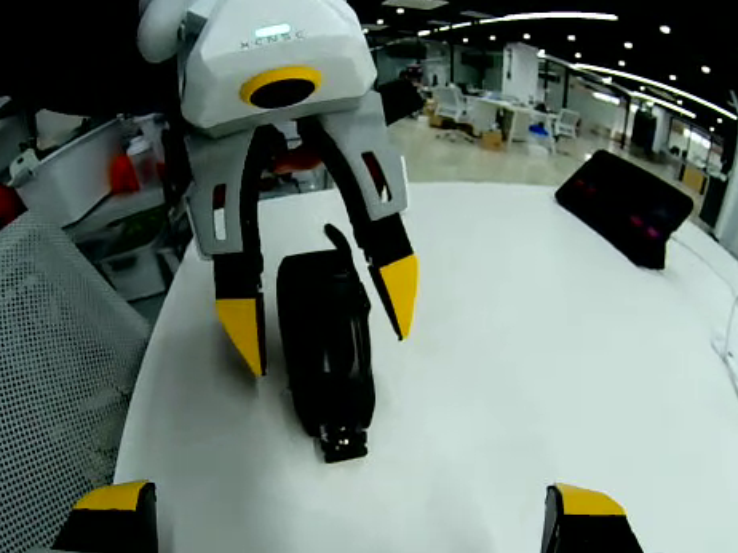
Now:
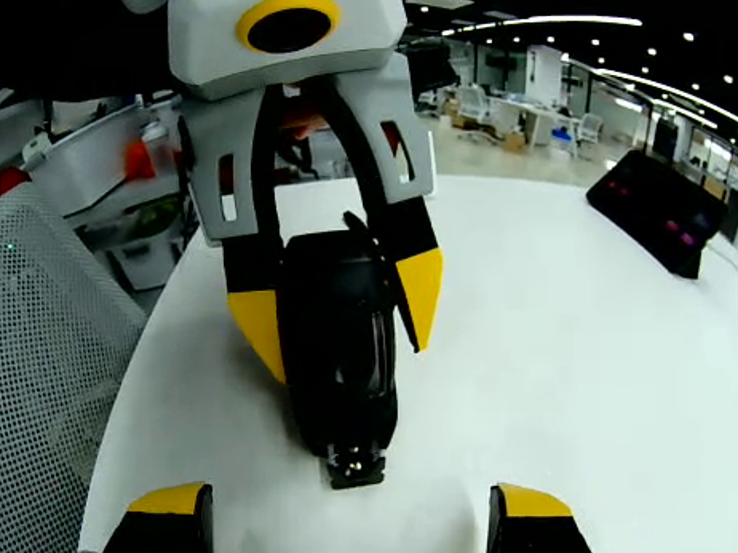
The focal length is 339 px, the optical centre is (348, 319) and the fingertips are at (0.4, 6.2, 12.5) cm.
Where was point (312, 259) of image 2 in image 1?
[305, 276]
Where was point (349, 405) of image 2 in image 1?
[336, 389]
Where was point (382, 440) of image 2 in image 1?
[364, 420]
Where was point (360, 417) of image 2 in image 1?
[346, 399]
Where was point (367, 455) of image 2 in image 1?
[352, 433]
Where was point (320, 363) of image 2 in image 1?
[310, 356]
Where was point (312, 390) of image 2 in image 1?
[304, 379]
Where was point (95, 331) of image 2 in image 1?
[105, 343]
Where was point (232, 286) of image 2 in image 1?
[220, 295]
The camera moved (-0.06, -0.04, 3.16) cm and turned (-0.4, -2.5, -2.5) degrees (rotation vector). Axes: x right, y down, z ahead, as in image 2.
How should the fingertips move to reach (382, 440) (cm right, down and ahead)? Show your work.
In image 1: (364, 420)
Lens distortion: too large to triangulate
Estimated depth ≈ 14.3 cm
Right of the camera ≈ 1.5 cm
Down from the camera ≈ 5.3 cm
Offset = (right, down, depth) − fingertips = (1.5, 5.3, 14.3) − (0.4, 6.2, 12.5) = (1.1, -0.9, 1.8) cm
Would the fingertips close on that exact spot? no
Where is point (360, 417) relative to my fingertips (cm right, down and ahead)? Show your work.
In image 1: (346, 399)
Lens distortion: too large to triangulate
Estimated depth ≈ 13.7 cm
Right of the camera = (x − centre x) × depth ÷ focal length = (360 − 348) × 13.7 ÷ 339 = 0.5 cm
Down from the camera = (y − centre y) × depth ÷ focal length = (417 − 319) × 13.7 ÷ 339 = 4.0 cm
Offset = (right, down, depth) − fingertips = (0.5, 4.0, 13.7) − (0.4, 6.2, 12.5) = (0.1, -2.2, 1.2) cm
Would the fingertips close on that exact spot? no
